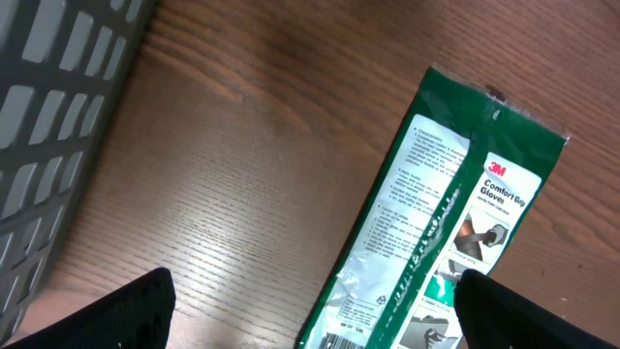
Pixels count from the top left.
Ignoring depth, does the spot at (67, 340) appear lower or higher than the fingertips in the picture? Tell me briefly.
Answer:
In the picture, the spot at (67, 340) appears lower than the fingertips.
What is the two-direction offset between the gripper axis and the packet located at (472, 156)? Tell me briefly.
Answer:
Shift 13.2 centimetres to the right and 2.8 centimetres down.
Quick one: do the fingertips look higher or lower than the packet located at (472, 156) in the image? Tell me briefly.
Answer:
In the image, the fingertips appear lower than the packet located at (472, 156).
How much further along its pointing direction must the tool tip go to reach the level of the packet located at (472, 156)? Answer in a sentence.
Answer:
The forward offset of the packet from the gripper's fingertips along the tool axis is 16.9 centimetres.
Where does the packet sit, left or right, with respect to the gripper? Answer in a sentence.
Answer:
From the hand's current position, the packet is to the right.
